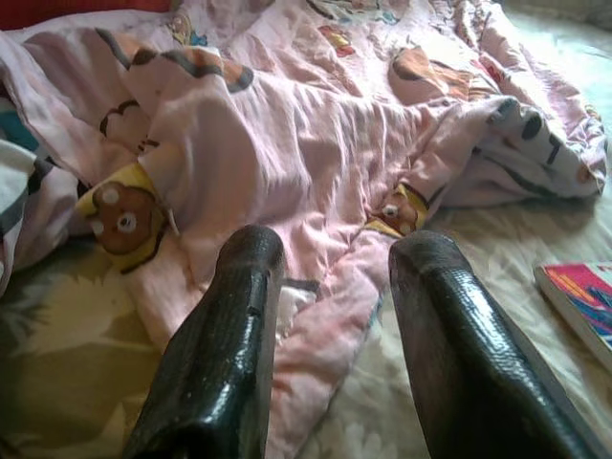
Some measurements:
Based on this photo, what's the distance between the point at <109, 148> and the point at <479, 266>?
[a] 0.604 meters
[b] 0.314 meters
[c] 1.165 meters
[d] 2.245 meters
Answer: [b] 0.314 meters
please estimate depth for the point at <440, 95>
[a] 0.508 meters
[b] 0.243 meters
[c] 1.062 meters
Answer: [a] 0.508 meters
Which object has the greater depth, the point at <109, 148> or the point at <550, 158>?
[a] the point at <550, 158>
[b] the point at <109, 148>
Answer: [a] the point at <550, 158>
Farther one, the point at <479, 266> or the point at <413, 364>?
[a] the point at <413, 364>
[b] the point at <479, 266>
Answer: [b] the point at <479, 266>
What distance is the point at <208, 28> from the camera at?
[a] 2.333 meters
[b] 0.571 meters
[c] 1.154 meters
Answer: [b] 0.571 meters
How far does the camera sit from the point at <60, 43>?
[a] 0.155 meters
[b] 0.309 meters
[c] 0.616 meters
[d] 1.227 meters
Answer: [b] 0.309 meters
